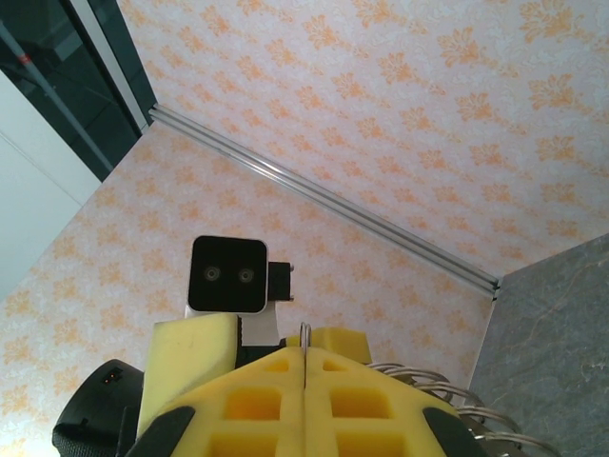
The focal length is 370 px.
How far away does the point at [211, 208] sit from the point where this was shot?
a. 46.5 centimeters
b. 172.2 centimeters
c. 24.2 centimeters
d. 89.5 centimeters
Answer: d. 89.5 centimeters
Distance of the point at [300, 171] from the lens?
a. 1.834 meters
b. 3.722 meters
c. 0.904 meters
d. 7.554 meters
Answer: c. 0.904 meters
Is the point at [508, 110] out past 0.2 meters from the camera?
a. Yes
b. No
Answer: a. Yes
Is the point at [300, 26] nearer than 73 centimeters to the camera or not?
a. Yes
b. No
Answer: a. Yes
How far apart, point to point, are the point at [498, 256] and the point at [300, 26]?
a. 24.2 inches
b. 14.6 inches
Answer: a. 24.2 inches
